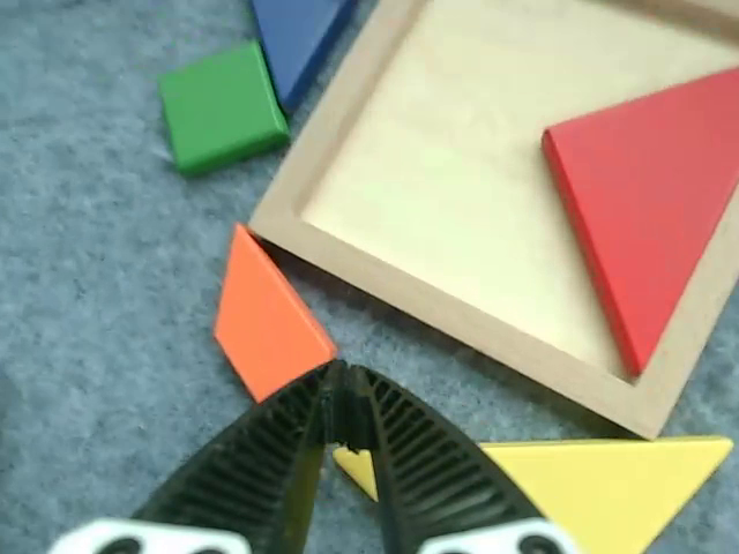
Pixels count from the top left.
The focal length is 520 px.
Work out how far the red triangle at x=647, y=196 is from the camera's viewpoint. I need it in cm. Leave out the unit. 13.1
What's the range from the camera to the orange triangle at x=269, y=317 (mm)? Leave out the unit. 144
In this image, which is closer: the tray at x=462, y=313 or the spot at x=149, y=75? tray at x=462, y=313
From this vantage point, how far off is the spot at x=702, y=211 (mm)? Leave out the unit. 129
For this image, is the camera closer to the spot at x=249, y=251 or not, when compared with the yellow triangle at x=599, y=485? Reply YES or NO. NO.
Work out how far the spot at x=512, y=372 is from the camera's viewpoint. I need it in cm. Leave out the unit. 13.8
